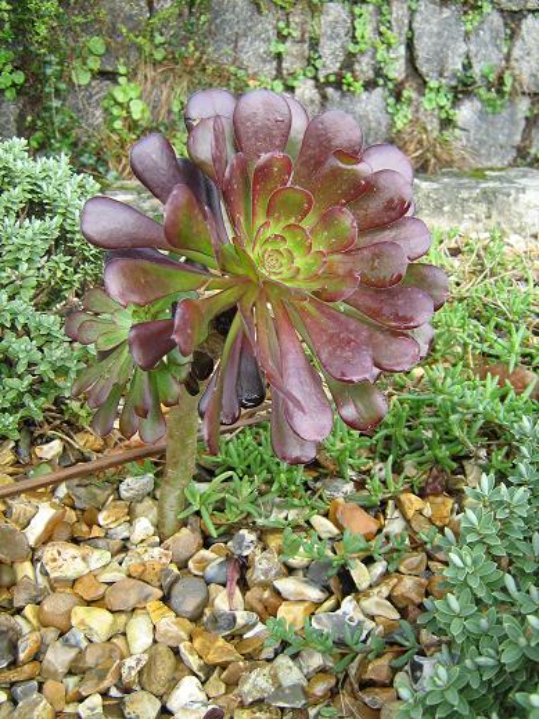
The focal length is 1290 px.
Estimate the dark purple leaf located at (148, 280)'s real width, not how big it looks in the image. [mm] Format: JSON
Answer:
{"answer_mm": 30}
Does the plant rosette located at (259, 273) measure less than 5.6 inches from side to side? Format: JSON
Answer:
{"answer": false}
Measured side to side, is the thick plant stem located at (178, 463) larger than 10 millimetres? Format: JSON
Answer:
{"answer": true}
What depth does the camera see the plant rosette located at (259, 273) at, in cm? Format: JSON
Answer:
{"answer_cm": 95.8}
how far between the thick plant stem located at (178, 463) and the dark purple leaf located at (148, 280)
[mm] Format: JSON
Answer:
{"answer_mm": 252}
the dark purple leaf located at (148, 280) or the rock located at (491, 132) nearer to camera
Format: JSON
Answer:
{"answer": "dark purple leaf"}
